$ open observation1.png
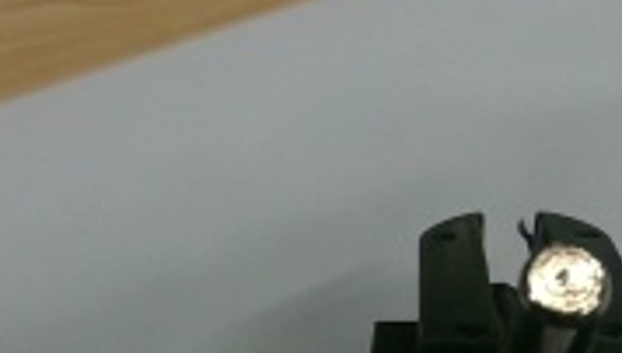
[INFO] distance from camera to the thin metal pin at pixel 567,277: 7.3 centimetres
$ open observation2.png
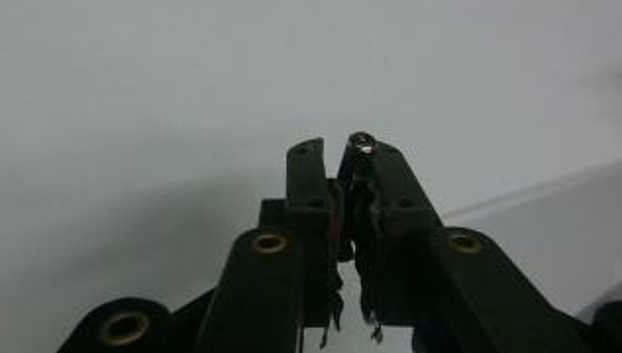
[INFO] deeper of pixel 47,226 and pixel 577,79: Pixel 577,79
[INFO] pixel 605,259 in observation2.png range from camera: 19.6 centimetres
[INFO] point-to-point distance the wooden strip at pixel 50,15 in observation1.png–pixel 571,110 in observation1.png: 14.0 centimetres
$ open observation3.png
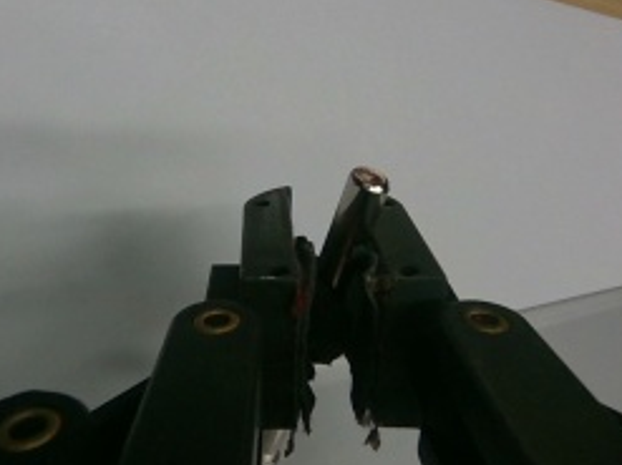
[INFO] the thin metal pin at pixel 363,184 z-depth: 9.1 centimetres
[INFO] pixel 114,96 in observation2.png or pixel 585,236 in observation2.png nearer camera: Pixel 114,96 in observation2.png
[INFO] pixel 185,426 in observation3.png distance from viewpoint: 5.5 centimetres
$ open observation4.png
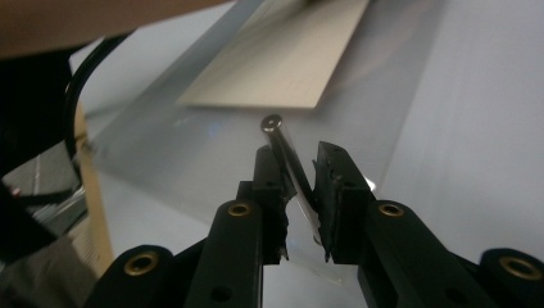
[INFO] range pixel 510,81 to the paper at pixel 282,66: 16.3 centimetres
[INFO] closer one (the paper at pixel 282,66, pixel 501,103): Pixel 501,103
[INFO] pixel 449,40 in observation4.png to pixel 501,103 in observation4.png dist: 7.1 centimetres
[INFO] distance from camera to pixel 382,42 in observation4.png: 22.8 centimetres
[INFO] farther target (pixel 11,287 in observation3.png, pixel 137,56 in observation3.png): Pixel 137,56 in observation3.png
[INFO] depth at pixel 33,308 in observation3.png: 10.9 centimetres
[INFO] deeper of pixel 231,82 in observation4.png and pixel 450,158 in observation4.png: Pixel 231,82 in observation4.png
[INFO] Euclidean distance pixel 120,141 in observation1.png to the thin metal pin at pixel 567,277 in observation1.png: 12.0 centimetres
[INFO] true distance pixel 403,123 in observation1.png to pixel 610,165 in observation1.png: 4.6 centimetres
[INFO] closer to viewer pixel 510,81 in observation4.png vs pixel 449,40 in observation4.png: Pixel 510,81 in observation4.png
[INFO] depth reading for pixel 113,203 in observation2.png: 13.1 centimetres
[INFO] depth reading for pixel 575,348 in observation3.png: 19.5 centimetres
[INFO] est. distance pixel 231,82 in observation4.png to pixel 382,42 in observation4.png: 13.6 centimetres
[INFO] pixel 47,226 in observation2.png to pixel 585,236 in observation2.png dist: 21.8 centimetres
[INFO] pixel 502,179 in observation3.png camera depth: 22.0 centimetres
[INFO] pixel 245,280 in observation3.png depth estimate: 8.1 centimetres
